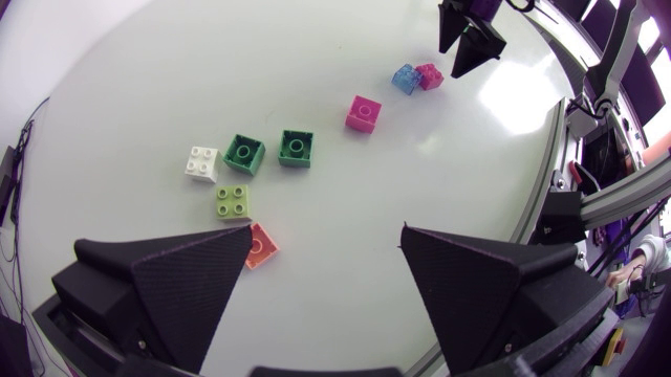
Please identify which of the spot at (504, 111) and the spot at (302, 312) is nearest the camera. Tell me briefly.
The spot at (302, 312), it seems.
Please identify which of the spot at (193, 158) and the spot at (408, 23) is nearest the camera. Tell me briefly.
The spot at (193, 158), it seems.
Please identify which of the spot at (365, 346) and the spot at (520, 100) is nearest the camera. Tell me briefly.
The spot at (365, 346), it seems.
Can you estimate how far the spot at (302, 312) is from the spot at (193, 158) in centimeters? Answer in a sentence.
It's about 18.6 centimeters.
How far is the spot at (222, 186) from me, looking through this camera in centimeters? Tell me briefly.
About 21.1 centimeters.
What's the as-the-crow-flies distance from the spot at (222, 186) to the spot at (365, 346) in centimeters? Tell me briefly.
About 20.8 centimeters apart.
